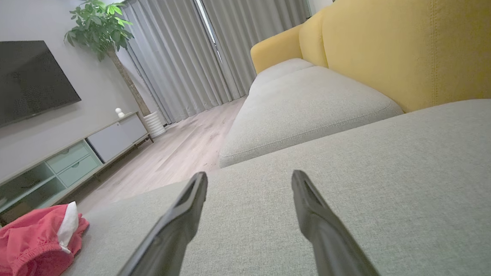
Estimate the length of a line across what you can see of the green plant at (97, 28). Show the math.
Actual span ≈ 71.4 cm
Opposite edges: (69, 42), (120, 18)
Span in the image = √((120 − 69)² + (42 − 18)²) = 56 px
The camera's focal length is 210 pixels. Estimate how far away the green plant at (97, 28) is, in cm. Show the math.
Distance from the camera = focal length × actual span ÷ span in the image = 210 × 71.4 ÷ 56 = 267.8 cm
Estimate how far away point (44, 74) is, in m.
2.10
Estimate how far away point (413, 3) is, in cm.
44.0
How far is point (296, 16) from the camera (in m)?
3.03
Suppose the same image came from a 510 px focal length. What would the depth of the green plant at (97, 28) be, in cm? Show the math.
Distance from the camera = focal length × actual span ÷ span in the image = 510 × 71.4 ÷ 56 = 650.2 cm
